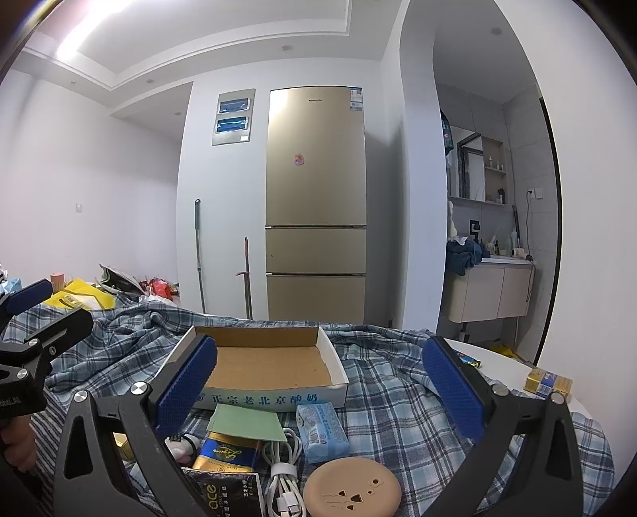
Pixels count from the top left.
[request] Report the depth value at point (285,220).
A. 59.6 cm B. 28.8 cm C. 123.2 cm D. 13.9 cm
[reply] C. 123.2 cm
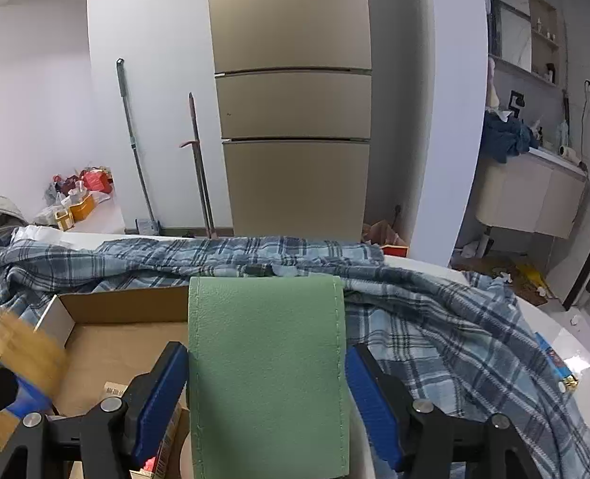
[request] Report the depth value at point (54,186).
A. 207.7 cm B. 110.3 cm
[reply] A. 207.7 cm
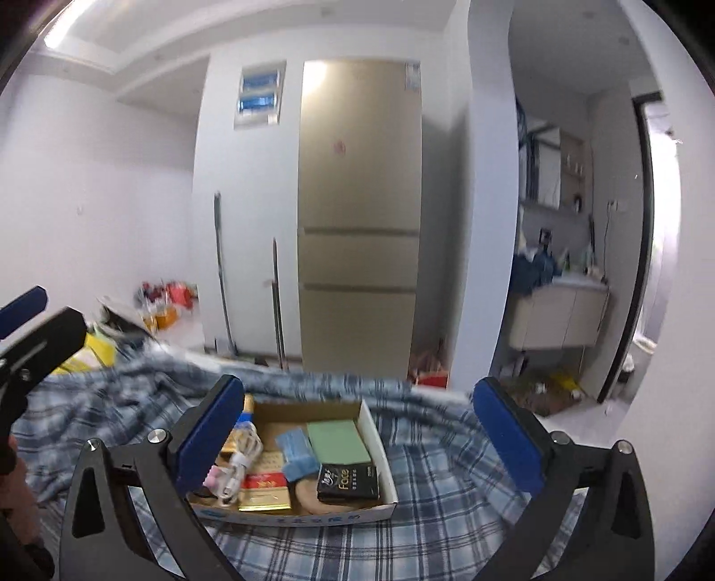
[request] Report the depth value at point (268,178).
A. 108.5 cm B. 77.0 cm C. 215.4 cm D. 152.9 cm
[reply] D. 152.9 cm
